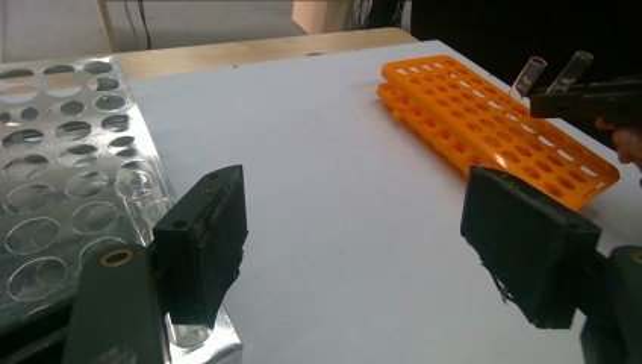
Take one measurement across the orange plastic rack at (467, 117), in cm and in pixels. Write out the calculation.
Physical size ~ 24.1 cm
Edge pixels: (383, 66), (586, 201)
Apparent size = sqrt((586 - 383)**2 + (201 - 66)**2) = 244 px
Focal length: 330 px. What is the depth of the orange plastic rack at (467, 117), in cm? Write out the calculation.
Distance from the camera = focal length * physical size / apparent size = 330 * 24.1 / 244 = 32.6 cm
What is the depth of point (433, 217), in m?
0.301
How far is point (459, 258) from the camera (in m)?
0.274
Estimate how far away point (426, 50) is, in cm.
55.8
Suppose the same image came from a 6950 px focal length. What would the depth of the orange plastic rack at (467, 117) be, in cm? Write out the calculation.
Distance from the camera = focal length * physical size / apparent size = 6950 * 24.1 / 244 = 686.5 cm
